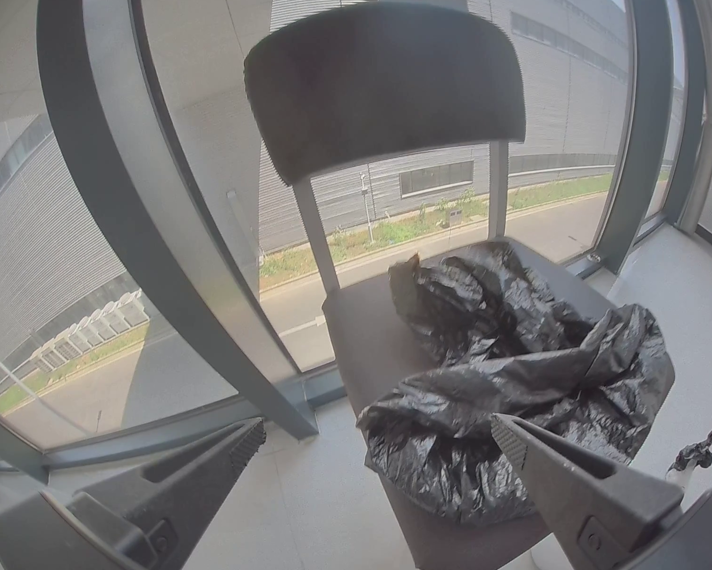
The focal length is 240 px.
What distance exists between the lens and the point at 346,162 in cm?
27.7

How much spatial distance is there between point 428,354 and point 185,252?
29.5cm

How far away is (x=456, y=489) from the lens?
4.73 inches

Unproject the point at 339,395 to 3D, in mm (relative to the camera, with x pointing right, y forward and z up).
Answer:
(-50, 656, -314)

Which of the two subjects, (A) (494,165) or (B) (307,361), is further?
(B) (307,361)

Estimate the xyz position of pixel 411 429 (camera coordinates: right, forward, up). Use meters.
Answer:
(0.039, 0.154, -0.103)

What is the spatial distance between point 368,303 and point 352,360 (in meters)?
0.080

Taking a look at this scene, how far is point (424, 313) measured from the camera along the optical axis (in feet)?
0.744

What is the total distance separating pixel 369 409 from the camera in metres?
0.166

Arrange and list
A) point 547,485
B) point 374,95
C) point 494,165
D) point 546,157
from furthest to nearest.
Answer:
point 546,157 → point 494,165 → point 374,95 → point 547,485

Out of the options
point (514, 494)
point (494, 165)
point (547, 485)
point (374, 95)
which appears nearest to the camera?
point (547, 485)

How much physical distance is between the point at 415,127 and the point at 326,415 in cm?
68.1

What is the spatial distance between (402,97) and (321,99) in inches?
3.65

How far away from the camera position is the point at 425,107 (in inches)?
10.01

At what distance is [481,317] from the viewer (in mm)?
212

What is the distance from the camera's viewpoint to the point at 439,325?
0.736 feet

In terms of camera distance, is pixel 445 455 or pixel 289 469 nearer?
pixel 445 455

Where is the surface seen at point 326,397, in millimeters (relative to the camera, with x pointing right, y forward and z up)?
(-85, 648, -316)

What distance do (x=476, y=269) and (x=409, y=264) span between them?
0.070 m

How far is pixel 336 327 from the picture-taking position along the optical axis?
0.977 ft

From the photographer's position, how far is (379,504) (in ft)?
1.430

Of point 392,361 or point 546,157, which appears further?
point 546,157

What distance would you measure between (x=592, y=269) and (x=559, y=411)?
1.078m
